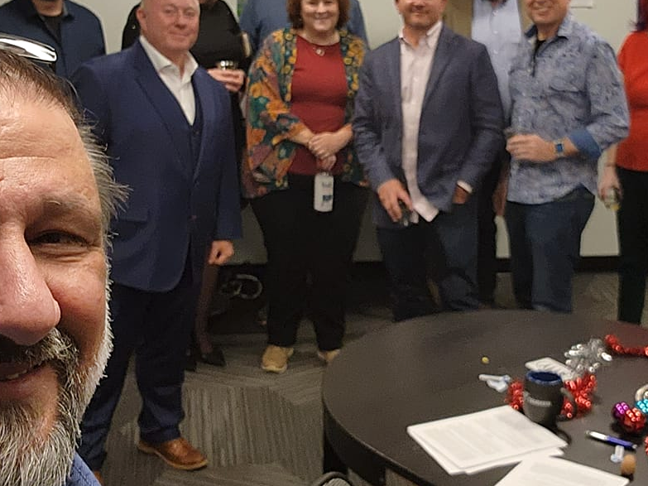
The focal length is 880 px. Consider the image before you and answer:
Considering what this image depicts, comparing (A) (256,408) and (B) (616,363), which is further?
(A) (256,408)

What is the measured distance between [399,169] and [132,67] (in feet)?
4.17

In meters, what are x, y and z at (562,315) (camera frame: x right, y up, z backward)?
(0.69, -0.21, -2.61)

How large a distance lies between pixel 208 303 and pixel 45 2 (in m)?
1.48

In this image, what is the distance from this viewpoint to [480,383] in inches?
84.7

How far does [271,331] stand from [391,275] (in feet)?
2.00

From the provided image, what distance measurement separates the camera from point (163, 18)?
259cm

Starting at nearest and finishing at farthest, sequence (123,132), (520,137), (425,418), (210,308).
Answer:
(425,418)
(123,132)
(520,137)
(210,308)

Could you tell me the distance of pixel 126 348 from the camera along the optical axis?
2.74 metres

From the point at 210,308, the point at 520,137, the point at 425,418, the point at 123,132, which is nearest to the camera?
the point at 425,418

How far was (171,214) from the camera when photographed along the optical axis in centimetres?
268

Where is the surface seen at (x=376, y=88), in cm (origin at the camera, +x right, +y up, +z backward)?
(20, 60, -341)

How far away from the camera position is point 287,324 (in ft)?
12.7

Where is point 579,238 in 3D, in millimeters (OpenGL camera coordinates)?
(950, 18, -3350)

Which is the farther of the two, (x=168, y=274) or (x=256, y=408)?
(x=256, y=408)

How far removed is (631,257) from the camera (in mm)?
3753

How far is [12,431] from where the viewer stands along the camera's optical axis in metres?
0.69

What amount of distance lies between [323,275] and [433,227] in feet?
1.77

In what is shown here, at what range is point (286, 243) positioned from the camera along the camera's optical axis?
368cm

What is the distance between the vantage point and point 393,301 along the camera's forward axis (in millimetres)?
3729

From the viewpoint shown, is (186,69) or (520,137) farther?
(520,137)

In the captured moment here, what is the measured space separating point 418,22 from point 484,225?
1.40 m

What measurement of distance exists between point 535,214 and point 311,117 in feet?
3.10
